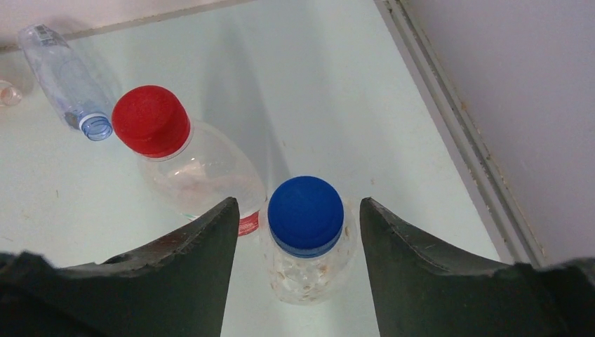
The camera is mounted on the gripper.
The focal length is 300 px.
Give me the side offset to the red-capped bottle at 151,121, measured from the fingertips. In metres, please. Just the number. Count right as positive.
-0.065
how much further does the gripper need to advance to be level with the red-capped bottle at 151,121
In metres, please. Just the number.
0.019
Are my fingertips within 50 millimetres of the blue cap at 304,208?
yep
